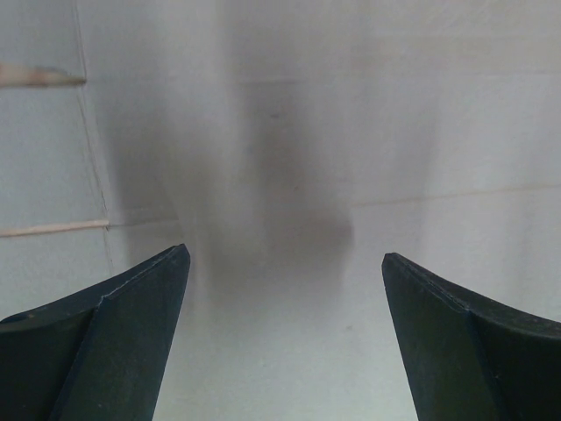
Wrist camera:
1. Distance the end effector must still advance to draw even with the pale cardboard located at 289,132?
Roughly 0.050 m ahead of the tips.
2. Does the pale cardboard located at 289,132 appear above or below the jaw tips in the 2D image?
The pale cardboard located at 289,132 appears above the jaw tips in the 2D image.
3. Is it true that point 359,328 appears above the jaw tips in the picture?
No.
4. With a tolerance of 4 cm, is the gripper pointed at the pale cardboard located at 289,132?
Yes.
